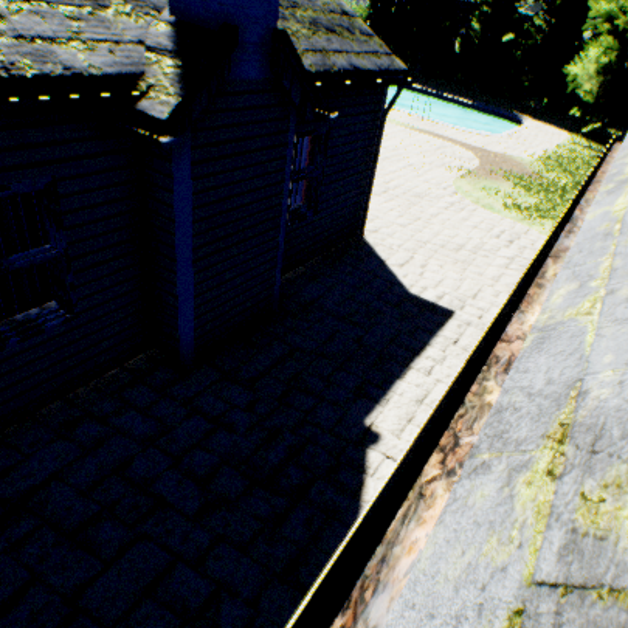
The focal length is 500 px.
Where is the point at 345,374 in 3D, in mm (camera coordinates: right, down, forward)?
(484, 908, 7256)

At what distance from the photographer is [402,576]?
1313 mm

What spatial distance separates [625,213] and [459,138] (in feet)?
70.8

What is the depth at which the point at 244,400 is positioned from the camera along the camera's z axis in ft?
21.5

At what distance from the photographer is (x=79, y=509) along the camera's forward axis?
502 centimetres

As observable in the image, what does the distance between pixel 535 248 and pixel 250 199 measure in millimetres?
8973

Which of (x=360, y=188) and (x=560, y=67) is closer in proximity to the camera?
(x=360, y=188)

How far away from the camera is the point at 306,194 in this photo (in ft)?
32.2

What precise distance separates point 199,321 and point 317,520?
3.10 m

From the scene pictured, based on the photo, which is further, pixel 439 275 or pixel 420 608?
pixel 439 275

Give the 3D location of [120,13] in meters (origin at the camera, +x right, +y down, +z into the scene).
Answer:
(-1.83, -2.90, 5.41)

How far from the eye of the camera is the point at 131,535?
482cm

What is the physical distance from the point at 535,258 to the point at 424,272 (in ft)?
24.3

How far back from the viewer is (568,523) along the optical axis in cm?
101

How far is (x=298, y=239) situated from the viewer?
9490 mm

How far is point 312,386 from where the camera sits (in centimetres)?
694

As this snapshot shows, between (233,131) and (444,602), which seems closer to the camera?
(444,602)

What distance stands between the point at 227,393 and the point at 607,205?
4884mm

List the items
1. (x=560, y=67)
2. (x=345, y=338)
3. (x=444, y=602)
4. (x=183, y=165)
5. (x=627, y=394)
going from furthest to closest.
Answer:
(x=560, y=67), (x=345, y=338), (x=183, y=165), (x=627, y=394), (x=444, y=602)

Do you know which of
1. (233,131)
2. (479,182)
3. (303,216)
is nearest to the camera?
(233,131)

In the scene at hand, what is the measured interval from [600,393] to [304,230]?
27.5 feet

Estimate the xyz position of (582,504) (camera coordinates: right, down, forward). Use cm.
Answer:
(62, 44, 104)

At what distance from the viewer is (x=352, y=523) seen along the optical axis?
5.12 metres
